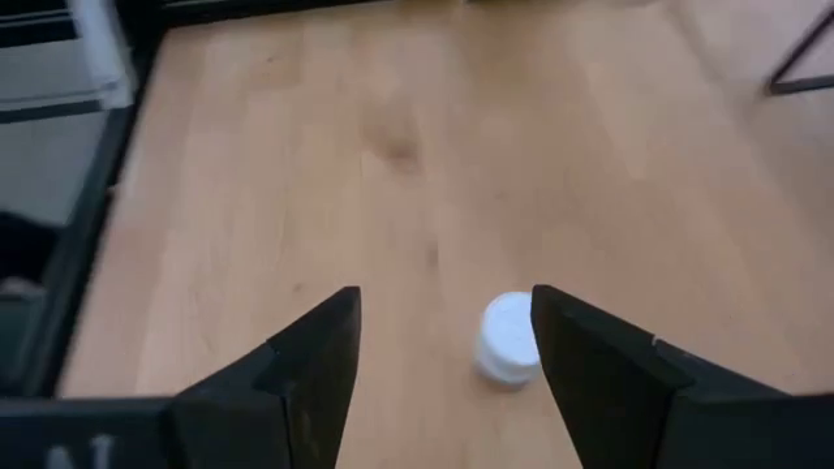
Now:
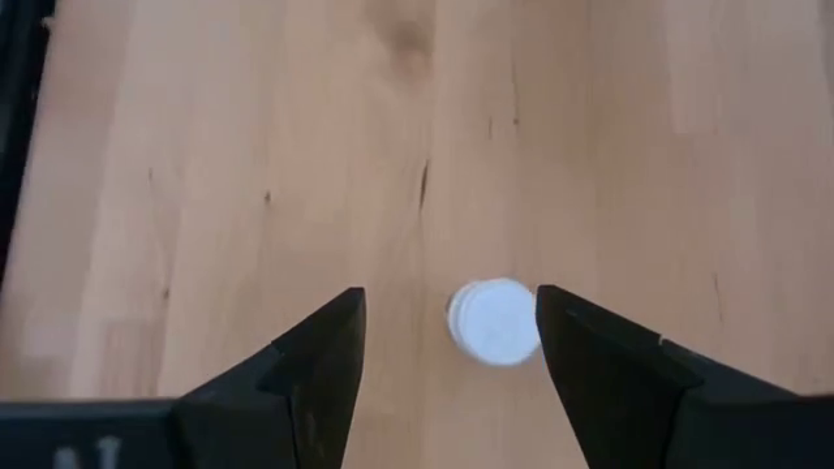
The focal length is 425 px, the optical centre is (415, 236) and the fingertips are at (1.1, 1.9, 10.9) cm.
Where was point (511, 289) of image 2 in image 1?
[515, 299]
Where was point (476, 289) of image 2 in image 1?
[489, 311]
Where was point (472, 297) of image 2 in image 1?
[487, 318]
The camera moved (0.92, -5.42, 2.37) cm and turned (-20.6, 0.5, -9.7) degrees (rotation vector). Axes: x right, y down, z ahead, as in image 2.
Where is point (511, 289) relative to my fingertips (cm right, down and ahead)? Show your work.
Same point in image 1: (515, 299)
Lens distortion: small
With the camera's turn undone = (515, 299) rotated by (20.6, -0.5, 9.7) degrees = (513, 161)
Disparity in y = 161 - 289 = -128 px
Pixels from centre = 161 - 236 = -75 px
Depth = (focal length × move down - pixels from centre × move ahead) / disparity = (425 × (-5.42) - (-75) × 2.37) / (-128) = (-2303.5 - (-177.75)) / (-128) = -2125.75 / (-128) = 16.6 cm
Right of the camera = (x - centre x) × depth / focal length = (511 - 415) × 16.6 / 425 = 3.7 cm
Down from the camera = (y - centre y) × depth / focal length = (289 - 236) × 16.6 / 425 = 2.1 cm
From the fingertips = (right, down, depth) - fingertips = (3.7, 2.1, 16.6) - (1.1, 1.9, 10.9) = (2.6, 0.2, 5.7) cm
Would closing now pinch that exact spot? no
